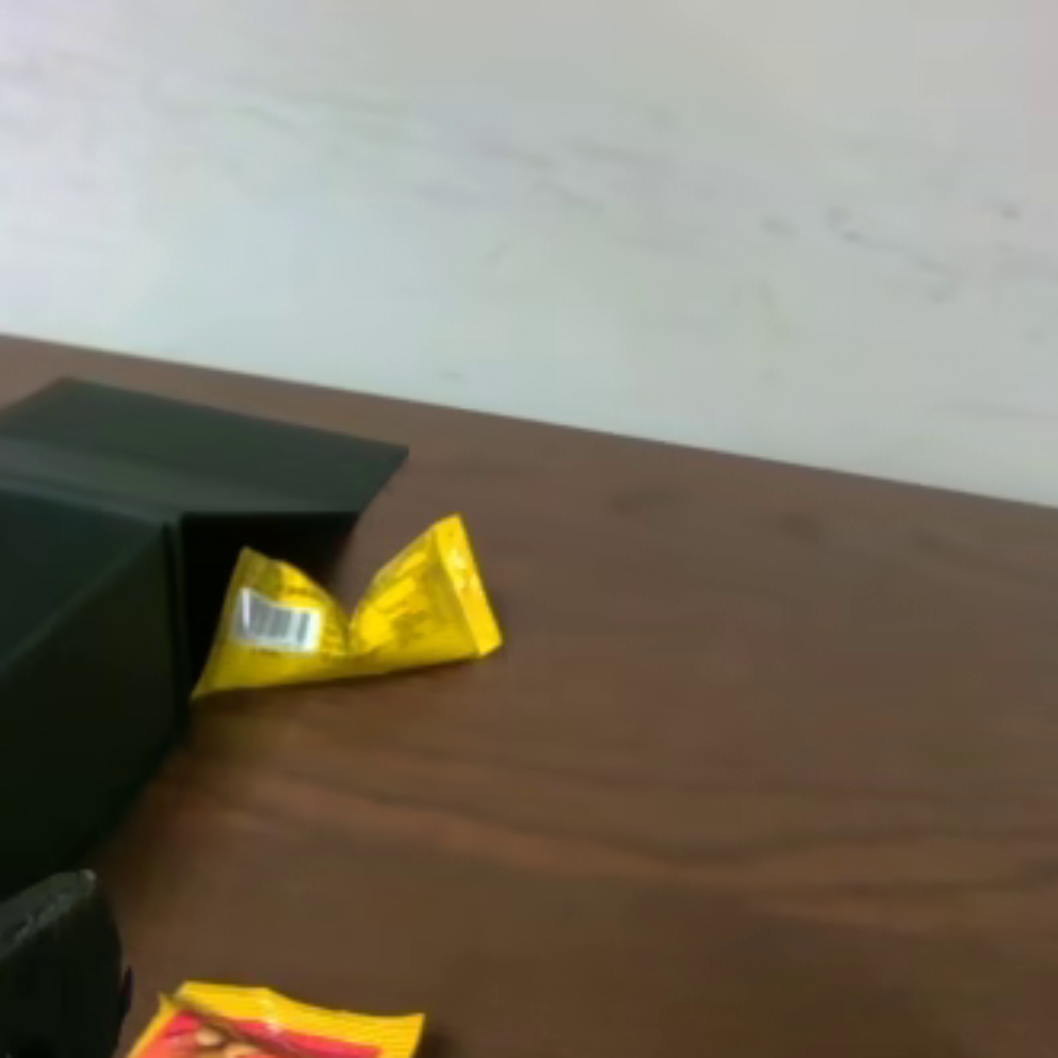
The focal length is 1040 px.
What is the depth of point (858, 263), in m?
0.572
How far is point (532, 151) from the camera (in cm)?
55.9
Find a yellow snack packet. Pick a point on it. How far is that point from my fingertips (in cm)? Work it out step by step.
Where the fingertips would meet: pixel (602, 951), depth ≈ 9.5 cm
Yellow snack packet: pixel (417, 624), depth ≈ 38.7 cm
Ahead = object depth − fingertip depth = 38.7 − 9.5 = 29.2 cm
Right of the fingertips ≈ -7.0 cm
Down from the fingertips ≈ -1.5 cm
Distance = √(ahead² + right² + down²) = √(29.2² + (-7.0)² + (-1.5)²) = 30.1 cm
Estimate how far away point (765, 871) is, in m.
0.337
